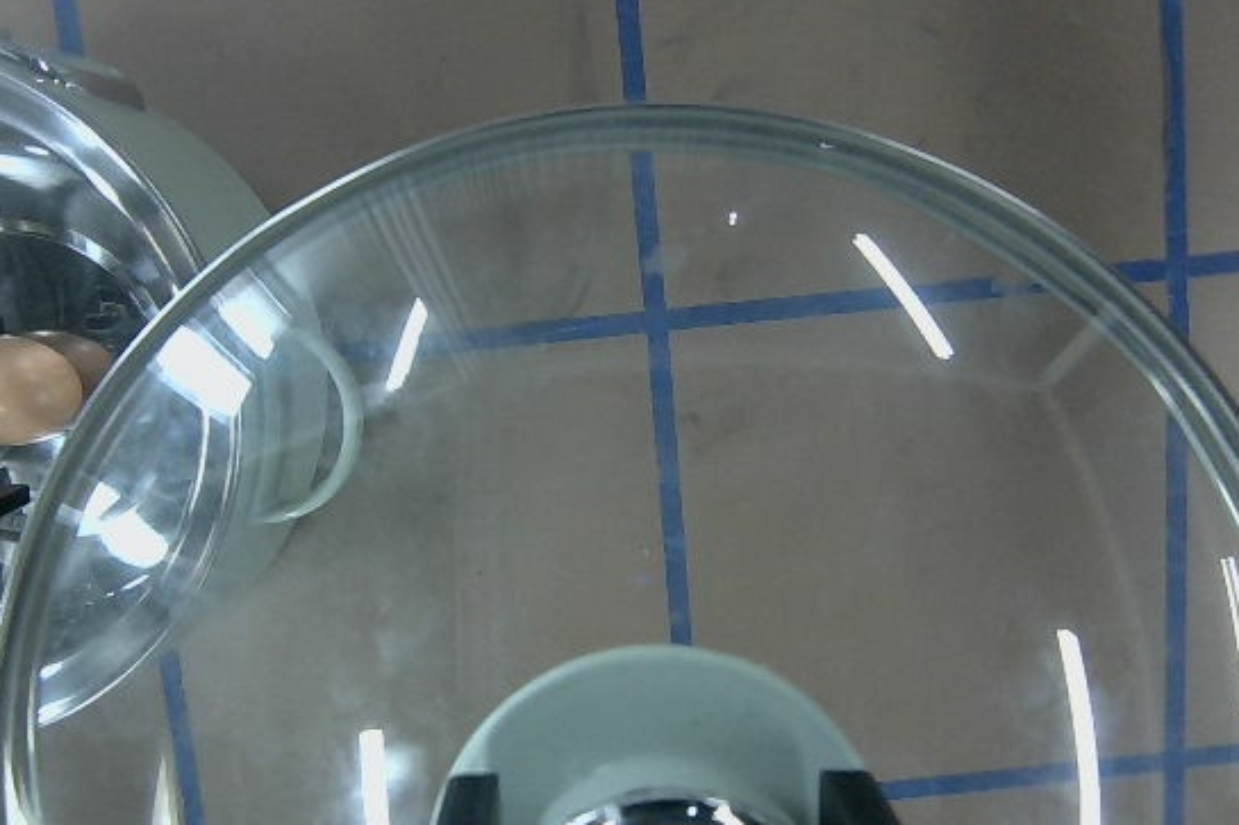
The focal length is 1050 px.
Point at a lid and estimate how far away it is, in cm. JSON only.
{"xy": [758, 387], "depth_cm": 47.5}
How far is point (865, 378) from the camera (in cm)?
47.4
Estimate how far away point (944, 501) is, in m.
0.484
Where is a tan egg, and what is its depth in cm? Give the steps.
Pixel: (10, 392)
Endpoints: (3, 337), (3, 444)
Span in the image = 444 − 337 = 107 px
Real span ≈ 4.0 cm
Depth = focal length × real span / span in the image = 1050 × 4.0 / 107 = 39.3 cm
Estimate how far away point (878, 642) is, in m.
0.494
